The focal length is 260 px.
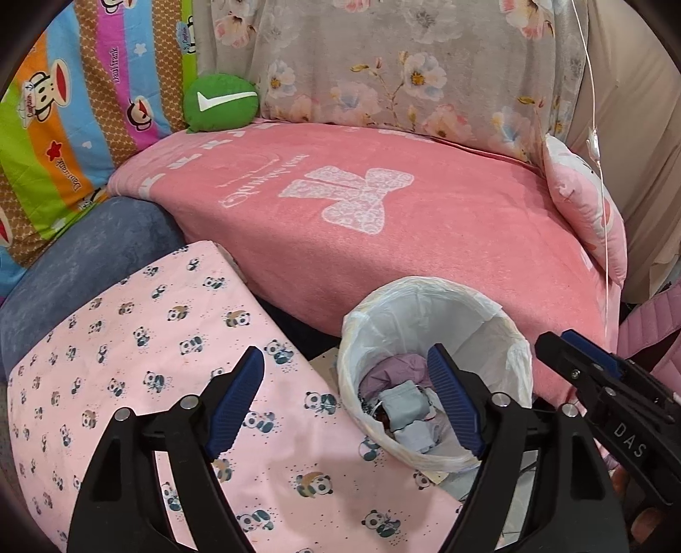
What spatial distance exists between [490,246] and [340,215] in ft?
0.861

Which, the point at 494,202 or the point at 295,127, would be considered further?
the point at 295,127

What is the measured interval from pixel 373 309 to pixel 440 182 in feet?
1.284

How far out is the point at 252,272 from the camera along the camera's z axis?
52.4 cm

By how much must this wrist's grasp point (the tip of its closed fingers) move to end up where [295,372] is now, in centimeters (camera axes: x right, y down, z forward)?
(-5.8, 7.2, 15.0)

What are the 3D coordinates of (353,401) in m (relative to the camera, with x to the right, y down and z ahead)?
(0.006, 0.121, 0.240)

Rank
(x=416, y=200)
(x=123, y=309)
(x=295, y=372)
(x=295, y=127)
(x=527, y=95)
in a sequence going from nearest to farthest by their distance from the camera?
(x=295, y=372) → (x=123, y=309) → (x=416, y=200) → (x=527, y=95) → (x=295, y=127)

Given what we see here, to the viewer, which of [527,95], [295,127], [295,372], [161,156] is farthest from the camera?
[295,127]

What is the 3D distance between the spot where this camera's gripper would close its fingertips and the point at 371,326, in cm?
22.2

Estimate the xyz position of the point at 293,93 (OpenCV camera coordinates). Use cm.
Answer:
(-21.5, -74.9, 85.3)

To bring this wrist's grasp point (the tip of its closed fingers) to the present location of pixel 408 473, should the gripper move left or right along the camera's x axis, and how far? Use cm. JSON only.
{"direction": "right", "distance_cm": 6.2}

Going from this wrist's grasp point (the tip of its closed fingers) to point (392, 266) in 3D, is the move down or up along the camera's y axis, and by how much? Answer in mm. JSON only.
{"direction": "up", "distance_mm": 52}

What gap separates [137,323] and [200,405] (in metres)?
0.359

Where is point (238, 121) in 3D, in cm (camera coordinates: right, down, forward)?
(-46.6, -68.0, 91.3)

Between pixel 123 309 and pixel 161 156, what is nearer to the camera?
pixel 123 309

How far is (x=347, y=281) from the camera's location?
419 mm

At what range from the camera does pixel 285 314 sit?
22.49 inches

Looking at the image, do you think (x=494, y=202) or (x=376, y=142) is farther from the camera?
(x=376, y=142)

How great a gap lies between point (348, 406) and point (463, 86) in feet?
2.977

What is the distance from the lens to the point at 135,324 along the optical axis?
29.7cm

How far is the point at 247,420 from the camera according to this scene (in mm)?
234

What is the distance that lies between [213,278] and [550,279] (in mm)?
563

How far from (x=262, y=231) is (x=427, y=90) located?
0.722m

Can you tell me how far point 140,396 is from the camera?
227 mm

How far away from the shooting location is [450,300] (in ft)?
1.171

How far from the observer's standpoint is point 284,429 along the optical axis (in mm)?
232

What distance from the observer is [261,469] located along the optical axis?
7.78 inches
